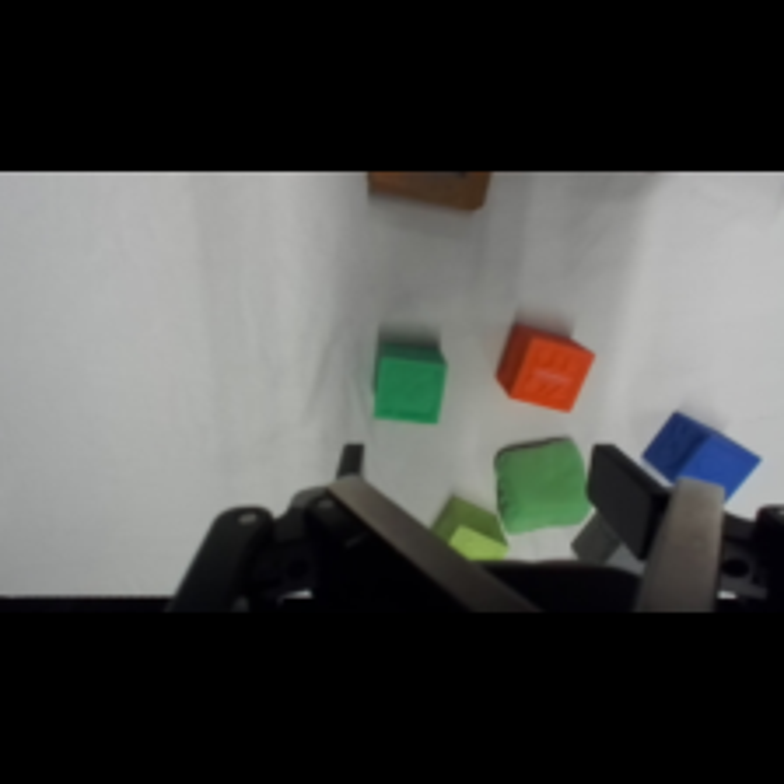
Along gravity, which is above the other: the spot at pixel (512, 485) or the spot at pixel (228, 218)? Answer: the spot at pixel (512, 485)
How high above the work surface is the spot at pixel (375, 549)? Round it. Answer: about 12 in
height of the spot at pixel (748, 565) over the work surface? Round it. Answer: about 12 in
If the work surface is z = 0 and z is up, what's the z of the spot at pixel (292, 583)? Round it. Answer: about 12 in
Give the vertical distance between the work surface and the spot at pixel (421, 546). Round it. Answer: about 12 in
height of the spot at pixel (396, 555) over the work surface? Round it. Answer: about 12 in
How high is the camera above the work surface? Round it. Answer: about 15 in
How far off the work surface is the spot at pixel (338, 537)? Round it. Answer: about 12 in
